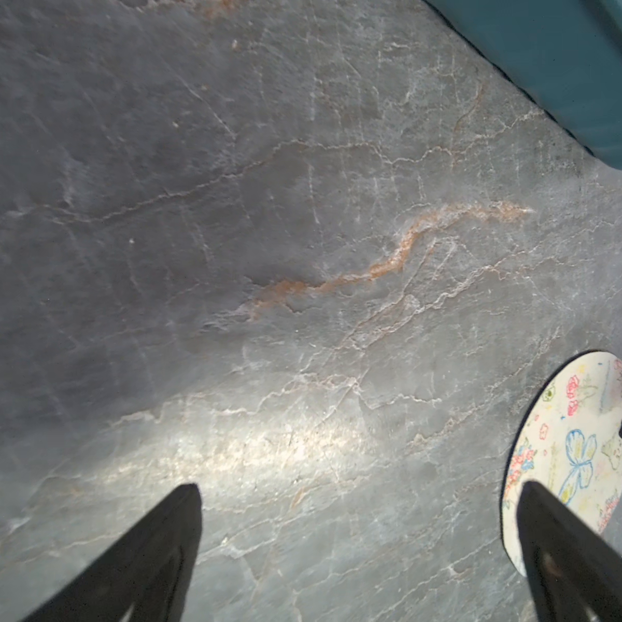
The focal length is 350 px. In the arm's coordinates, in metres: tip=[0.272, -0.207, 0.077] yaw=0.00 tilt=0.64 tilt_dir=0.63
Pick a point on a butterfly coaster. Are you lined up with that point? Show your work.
Butterfly coaster: pixel (572, 454)
Spot straight below the gripper: (274, 420)
Offset right in the image ≈ 0.229 m
Offset up in the image ≈ -0.075 m
Image right, in the arm's axes = (cos(yaw), sin(yaw)) = (cos(0.00), sin(0.00)) = (1.000, 0.000)
Image up, in the arm's axes = (-sin(yaw), cos(yaw)) = (0.000, 1.000)
Move = offset right × image right + offset up × image up = 0.229 × (1.000, 0.000) + (-0.075) × (0.000, 1.000) = (0.229, -0.075) m
New position = tip + move = (0.272, -0.207) + (0.229, -0.075) = (0.501, -0.282) m
Distance to move = √(0.229² + (-0.075)²) = 0.241 m
Lined up (within 0.02 m)? 0.241 ≥ 0.02, so no
